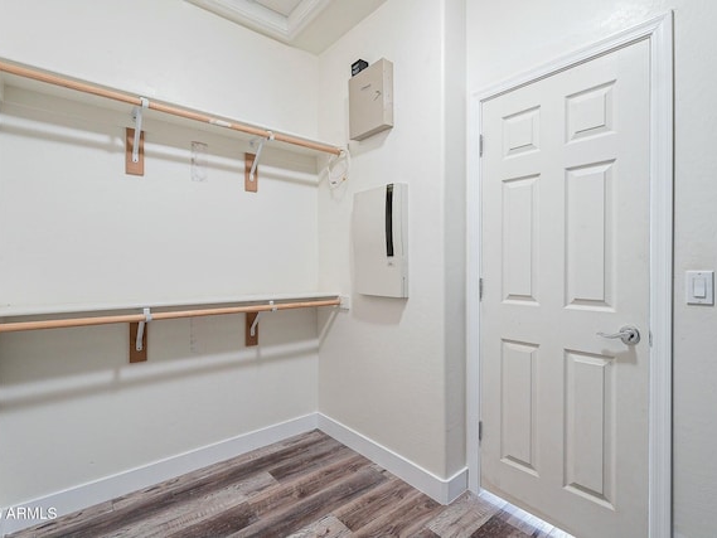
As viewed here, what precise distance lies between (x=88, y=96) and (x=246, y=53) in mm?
1023

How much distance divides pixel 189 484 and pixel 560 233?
2.29 meters

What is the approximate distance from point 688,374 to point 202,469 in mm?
2403

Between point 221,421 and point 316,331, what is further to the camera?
point 316,331

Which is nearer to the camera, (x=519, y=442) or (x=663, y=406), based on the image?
(x=663, y=406)

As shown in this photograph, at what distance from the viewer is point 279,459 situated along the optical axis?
2239 mm

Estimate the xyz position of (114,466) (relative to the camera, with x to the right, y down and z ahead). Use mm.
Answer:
(-1255, 1019, 1887)

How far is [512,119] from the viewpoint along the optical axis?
1.72 meters

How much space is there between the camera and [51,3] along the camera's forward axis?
1.75 meters

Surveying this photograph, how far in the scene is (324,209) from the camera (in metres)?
2.62

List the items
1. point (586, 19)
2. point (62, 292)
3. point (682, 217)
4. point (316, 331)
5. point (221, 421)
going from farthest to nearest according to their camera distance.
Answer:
point (316, 331), point (221, 421), point (62, 292), point (586, 19), point (682, 217)

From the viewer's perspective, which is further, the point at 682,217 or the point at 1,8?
the point at 1,8

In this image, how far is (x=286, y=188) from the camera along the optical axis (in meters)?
2.53

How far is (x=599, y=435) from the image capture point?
56.9 inches

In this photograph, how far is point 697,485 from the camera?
122 centimetres

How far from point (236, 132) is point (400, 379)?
1.74 meters

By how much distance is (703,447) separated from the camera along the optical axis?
1206 mm

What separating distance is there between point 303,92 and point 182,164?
1.06 metres

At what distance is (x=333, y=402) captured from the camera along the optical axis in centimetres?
253

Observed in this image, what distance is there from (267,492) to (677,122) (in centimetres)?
245

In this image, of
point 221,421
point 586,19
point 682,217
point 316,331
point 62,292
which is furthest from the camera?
point 316,331

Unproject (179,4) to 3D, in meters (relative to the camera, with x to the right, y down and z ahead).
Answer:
(-1.03, -1.53, 2.11)

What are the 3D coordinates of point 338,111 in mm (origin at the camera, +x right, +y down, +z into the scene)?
(-134, -1090, 2484)
